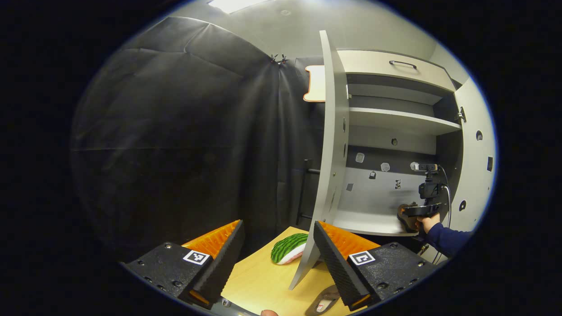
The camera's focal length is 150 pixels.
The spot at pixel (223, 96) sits 51 cm from the camera.
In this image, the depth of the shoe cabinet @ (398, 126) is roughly 41 cm.
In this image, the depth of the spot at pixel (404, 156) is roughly 46 cm.
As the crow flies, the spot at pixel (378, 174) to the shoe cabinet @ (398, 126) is 26 cm.
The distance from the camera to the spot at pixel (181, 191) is 41 cm.
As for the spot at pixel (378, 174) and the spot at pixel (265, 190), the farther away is the spot at pixel (265, 190).
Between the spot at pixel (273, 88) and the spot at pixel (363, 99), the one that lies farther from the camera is the spot at pixel (273, 88).
